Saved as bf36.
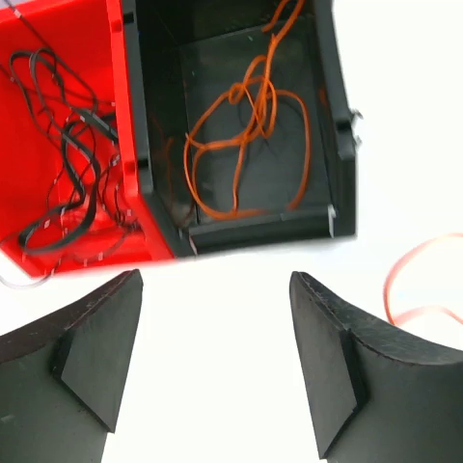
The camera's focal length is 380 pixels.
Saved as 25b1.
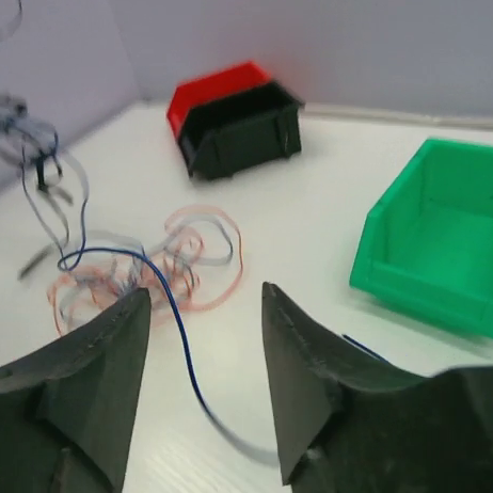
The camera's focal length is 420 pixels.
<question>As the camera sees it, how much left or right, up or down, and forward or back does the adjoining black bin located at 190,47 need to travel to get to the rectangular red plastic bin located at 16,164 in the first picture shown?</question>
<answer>4.9 inches left, 3.6 inches down, 0.6 inches back</answer>
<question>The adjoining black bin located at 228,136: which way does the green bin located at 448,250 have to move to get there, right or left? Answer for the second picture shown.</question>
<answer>left</answer>
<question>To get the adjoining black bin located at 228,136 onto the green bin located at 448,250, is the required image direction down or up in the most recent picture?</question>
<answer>down</answer>
